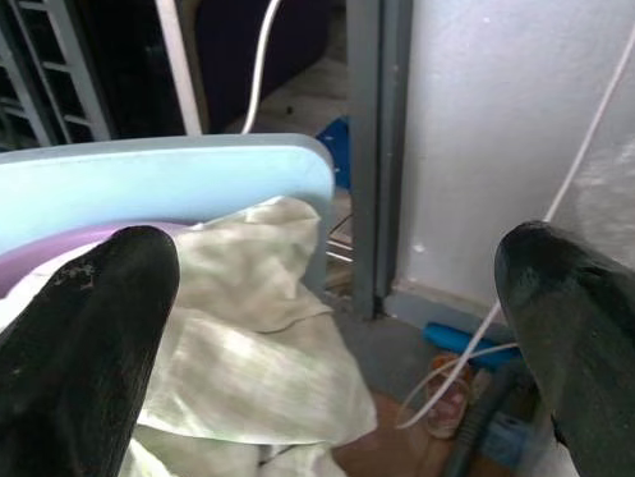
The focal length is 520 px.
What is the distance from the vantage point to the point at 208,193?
1.509 feet

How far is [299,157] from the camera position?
44.3 centimetres

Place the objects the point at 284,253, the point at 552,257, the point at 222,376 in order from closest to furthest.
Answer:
the point at 552,257, the point at 222,376, the point at 284,253

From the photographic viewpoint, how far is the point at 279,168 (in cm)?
44.8

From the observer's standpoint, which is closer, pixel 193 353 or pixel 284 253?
pixel 193 353

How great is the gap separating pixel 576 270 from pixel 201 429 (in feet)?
0.770

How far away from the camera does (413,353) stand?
104.5cm

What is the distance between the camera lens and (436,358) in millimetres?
1018

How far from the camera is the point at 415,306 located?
3.482 ft

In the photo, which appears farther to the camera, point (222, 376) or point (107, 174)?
point (107, 174)

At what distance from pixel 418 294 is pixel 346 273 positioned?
195 mm

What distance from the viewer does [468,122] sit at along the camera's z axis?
81.0 cm

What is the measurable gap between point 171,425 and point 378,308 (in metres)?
0.877

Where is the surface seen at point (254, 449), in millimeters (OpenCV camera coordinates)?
(-34, 112, 280)

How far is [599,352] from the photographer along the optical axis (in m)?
0.072

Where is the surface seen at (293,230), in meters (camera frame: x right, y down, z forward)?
(-0.020, -0.007, 0.409)

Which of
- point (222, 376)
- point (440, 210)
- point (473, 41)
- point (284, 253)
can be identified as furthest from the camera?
point (440, 210)

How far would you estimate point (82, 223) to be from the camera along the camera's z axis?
0.478 metres

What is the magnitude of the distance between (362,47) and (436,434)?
0.654m

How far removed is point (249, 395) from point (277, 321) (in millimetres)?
59

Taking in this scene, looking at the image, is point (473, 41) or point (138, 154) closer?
point (138, 154)

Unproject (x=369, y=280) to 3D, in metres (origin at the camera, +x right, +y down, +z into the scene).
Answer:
(0.103, 0.082, 1.047)

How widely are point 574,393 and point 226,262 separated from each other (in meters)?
0.305
